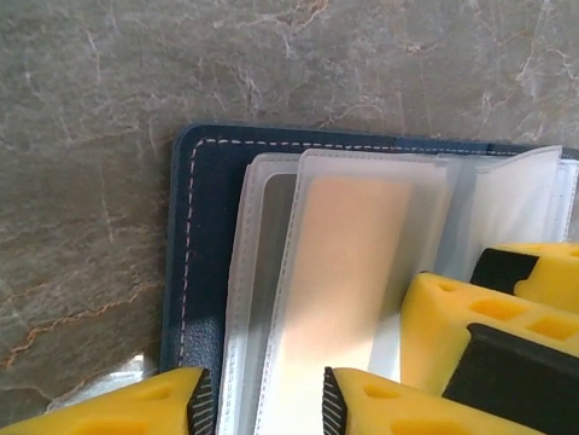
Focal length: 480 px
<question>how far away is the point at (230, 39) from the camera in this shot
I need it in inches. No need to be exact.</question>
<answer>Around 4 inches</answer>
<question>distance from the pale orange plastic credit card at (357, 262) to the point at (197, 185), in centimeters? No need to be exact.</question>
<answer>Around 5 centimeters</answer>
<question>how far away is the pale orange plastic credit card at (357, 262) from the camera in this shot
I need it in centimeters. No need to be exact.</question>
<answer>Around 12 centimeters</answer>
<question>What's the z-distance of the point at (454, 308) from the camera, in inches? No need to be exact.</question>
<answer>Around 4 inches</answer>
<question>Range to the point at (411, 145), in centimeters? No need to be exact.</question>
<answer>Around 13 centimeters</answer>
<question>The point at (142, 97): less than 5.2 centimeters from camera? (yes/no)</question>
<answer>No</answer>
